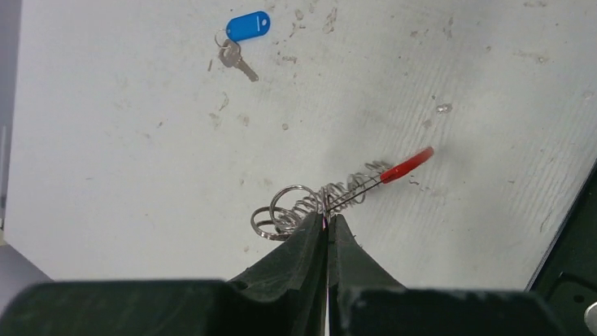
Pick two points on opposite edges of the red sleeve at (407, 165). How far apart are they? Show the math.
Actual size: about 5.0 cm
Endpoints: (380, 181), (433, 151)
Size in pixels = sqrt((433 - 380)^2 + (181 - 151)^2) = 61 px
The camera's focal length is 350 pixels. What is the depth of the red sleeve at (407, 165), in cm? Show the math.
Depth = focal length * actual size / size in pixels = 350 * 5.0 / 61 = 28.7 cm
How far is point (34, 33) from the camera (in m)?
0.477
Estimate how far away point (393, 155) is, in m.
0.292
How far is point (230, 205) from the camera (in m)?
0.372
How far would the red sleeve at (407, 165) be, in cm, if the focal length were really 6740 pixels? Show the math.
Depth = focal length * actual size / size in pixels = 6740 * 5.0 / 61 = 552.5 cm
